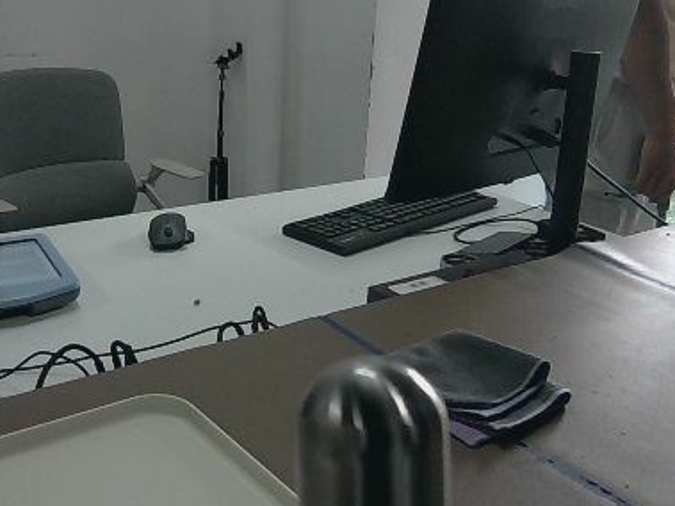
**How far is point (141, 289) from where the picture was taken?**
Roughly 112.8 centimeters.

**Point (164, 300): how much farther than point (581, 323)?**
Roughly 24.5 centimeters.

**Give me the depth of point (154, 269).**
Roughly 120.4 centimeters.

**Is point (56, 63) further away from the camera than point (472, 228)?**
Yes.

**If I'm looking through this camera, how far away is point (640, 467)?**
Roughly 61.3 centimeters.

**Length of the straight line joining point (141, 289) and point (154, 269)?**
Roughly 8.0 centimeters.

